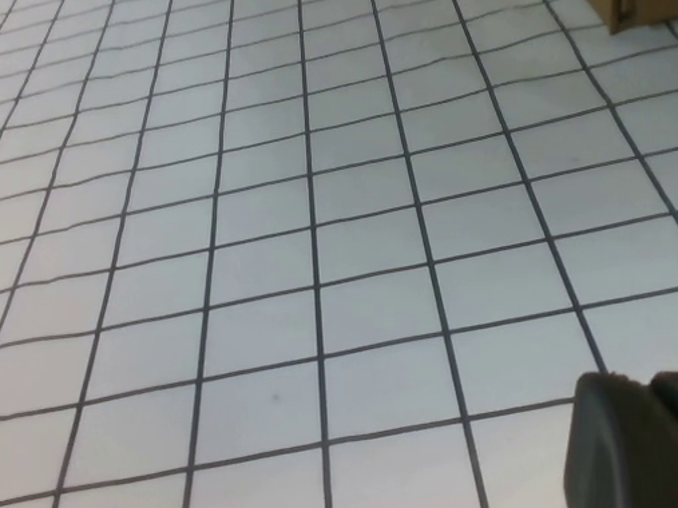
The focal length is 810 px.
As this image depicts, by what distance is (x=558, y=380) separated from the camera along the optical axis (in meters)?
0.273

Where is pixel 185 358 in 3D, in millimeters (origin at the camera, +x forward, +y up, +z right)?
(321, -42, -61)

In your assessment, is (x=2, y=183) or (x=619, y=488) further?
(x=2, y=183)

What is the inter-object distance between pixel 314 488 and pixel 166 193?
0.200m

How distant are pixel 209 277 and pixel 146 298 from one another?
29 mm

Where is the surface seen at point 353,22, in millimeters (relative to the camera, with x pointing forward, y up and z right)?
(505, 144, 9)

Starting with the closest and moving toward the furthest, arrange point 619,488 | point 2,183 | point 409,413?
1. point 619,488
2. point 409,413
3. point 2,183

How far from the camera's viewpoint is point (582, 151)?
35.9 centimetres

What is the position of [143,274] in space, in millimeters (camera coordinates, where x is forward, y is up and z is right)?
(366, -9, -88)

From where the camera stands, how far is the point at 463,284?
12.43 inches

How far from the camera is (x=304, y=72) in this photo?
0.472 m

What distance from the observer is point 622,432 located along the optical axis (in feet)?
0.316

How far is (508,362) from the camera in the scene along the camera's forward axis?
0.282 m

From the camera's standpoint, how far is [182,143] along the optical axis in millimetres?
445

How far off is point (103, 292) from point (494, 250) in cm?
17.3

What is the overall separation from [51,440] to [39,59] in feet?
1.175

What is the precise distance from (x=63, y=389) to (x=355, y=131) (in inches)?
7.40

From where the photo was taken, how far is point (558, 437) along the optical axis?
257 millimetres

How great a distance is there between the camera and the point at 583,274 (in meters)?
0.305

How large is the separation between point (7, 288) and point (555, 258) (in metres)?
0.249

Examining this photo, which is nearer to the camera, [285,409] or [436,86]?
[285,409]

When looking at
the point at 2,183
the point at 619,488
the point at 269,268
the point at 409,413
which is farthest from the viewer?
the point at 2,183

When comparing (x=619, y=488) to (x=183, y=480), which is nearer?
(x=619, y=488)
